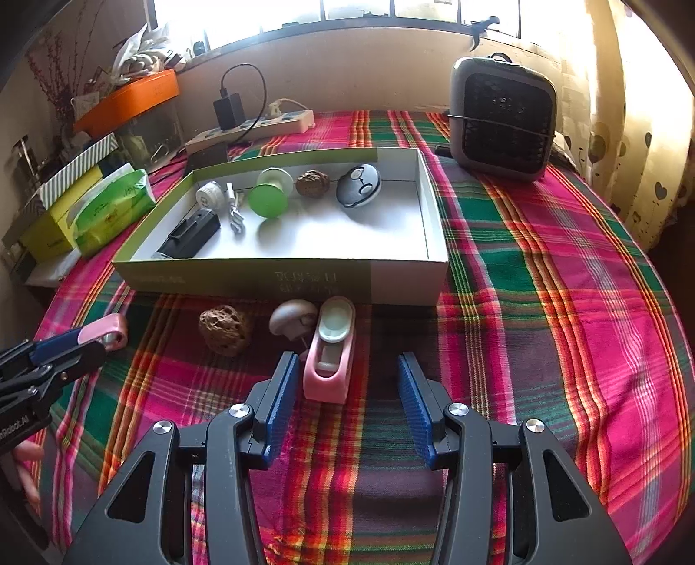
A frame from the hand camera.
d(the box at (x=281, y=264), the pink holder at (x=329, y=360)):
5 cm.
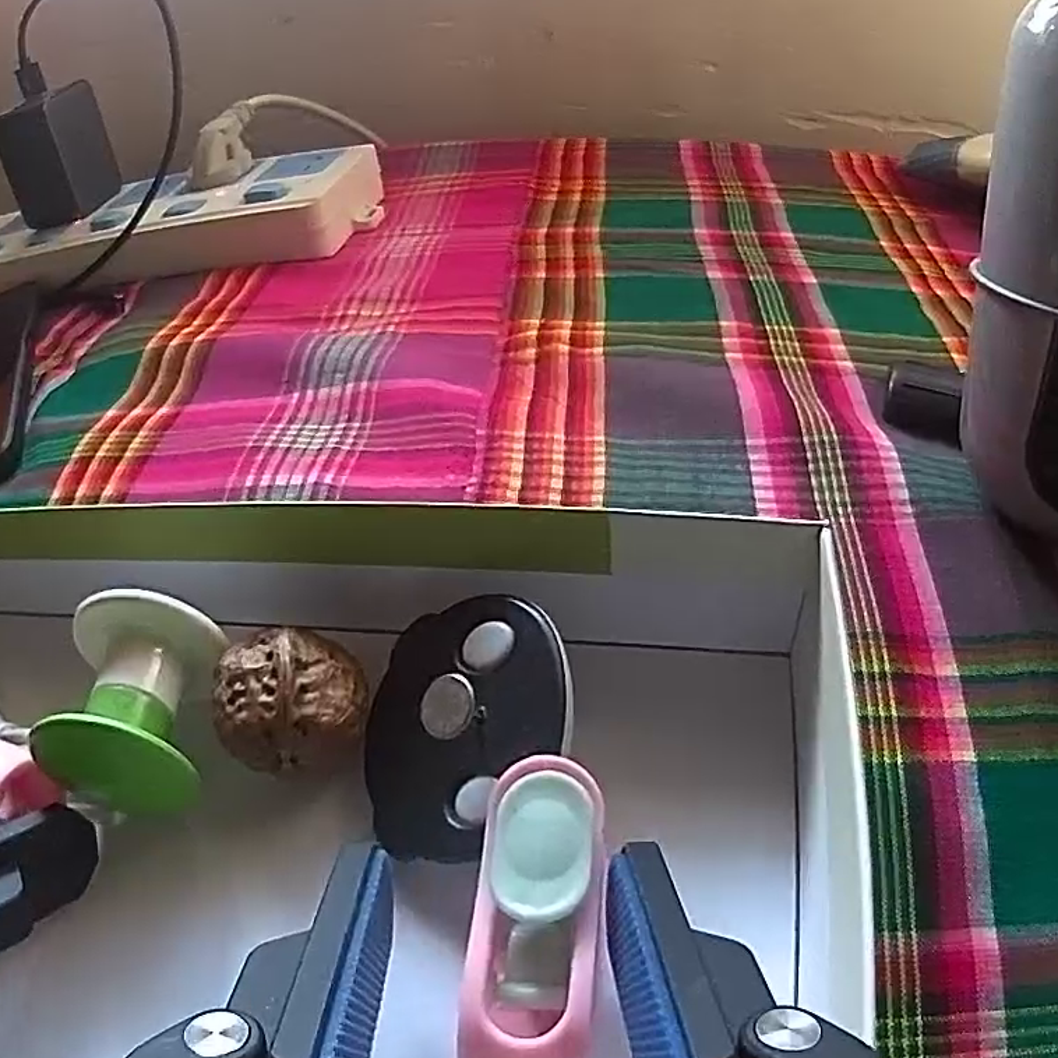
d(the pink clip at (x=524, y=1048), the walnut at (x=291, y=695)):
7 cm.
